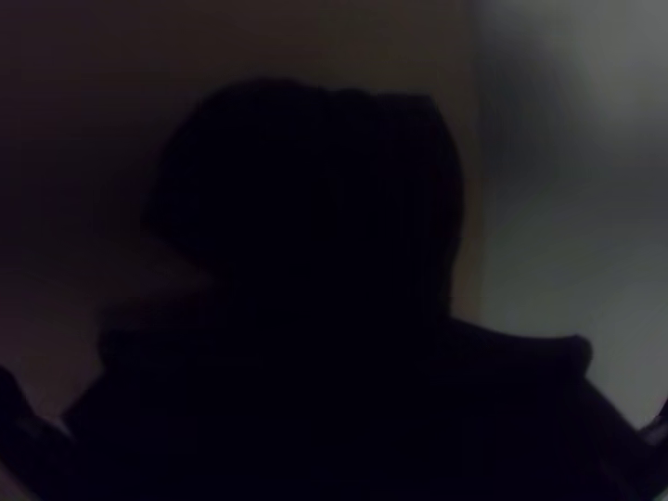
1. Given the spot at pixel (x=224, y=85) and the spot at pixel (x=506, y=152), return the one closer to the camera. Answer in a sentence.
The spot at pixel (x=224, y=85) is closer.
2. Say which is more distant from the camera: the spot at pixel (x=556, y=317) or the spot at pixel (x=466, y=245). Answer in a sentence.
That's the spot at pixel (x=556, y=317).
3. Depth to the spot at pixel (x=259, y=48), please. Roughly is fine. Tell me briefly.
Roughly 12 centimeters.
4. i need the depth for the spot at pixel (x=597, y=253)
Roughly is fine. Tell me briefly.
37 centimeters or so.
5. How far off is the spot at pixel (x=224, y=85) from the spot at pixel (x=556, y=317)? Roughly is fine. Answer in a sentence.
That's roughly 55 centimeters.
